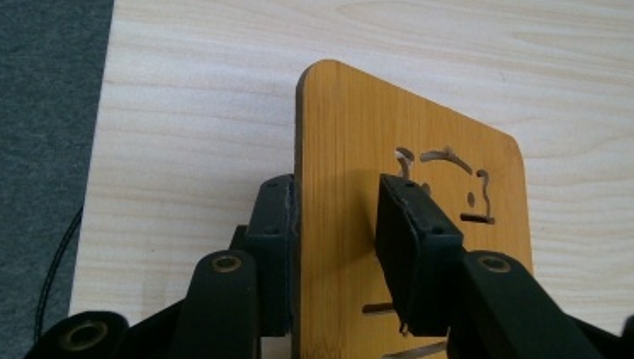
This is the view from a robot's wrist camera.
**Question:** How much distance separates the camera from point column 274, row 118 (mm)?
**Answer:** Depth: 170 mm.

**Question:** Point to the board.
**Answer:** column 354, row 196

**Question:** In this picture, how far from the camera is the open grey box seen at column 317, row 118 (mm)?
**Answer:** The camera can't see the open grey box from here.

